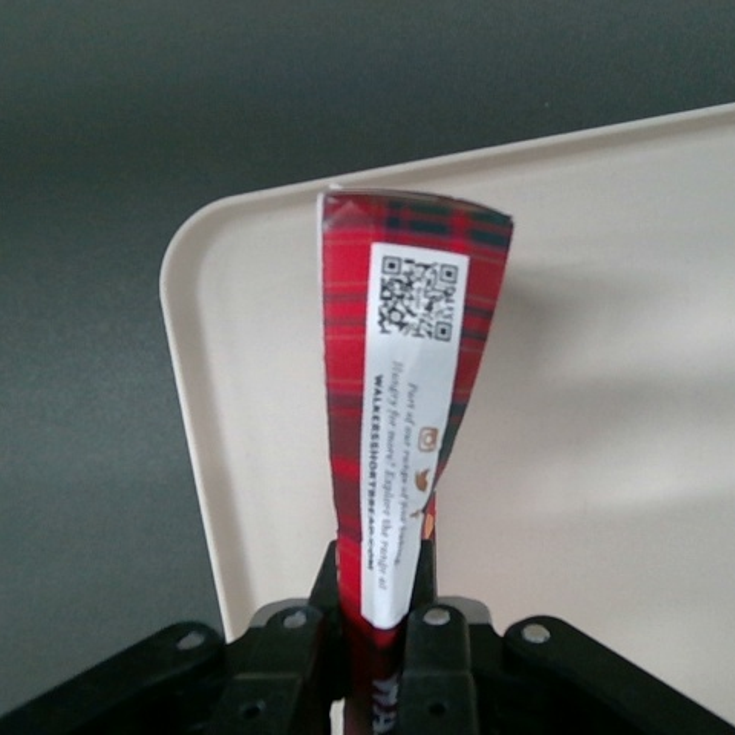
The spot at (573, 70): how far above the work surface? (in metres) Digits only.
0.000
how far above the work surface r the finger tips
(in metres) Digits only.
0.076
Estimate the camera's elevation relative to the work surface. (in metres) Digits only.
0.238
